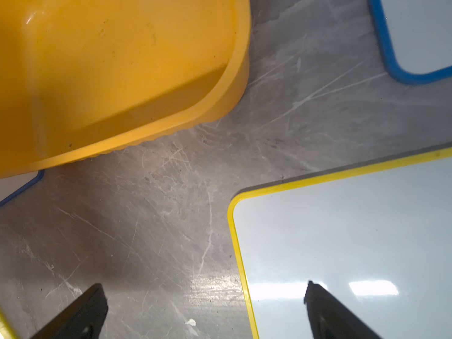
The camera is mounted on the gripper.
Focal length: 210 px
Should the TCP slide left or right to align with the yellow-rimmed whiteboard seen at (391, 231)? right
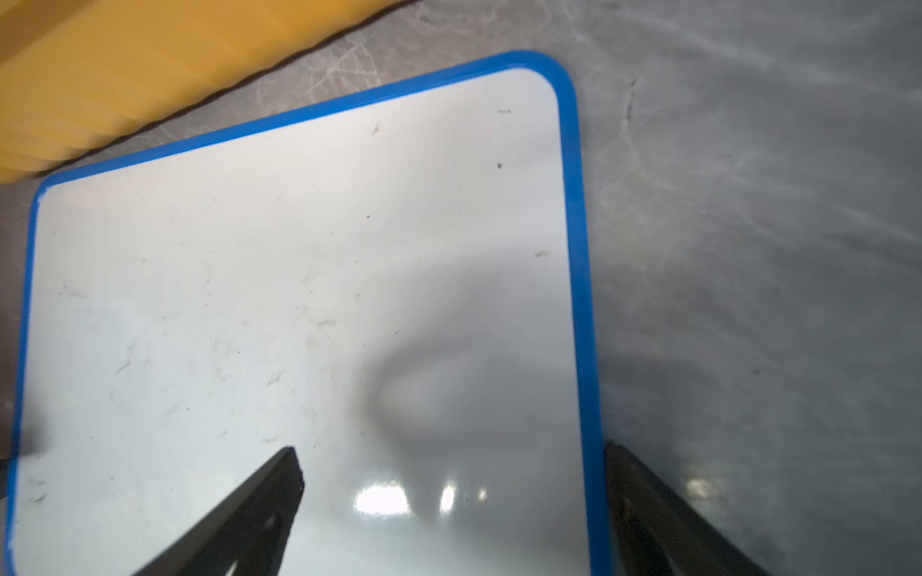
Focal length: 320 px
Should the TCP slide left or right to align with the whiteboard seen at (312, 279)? left
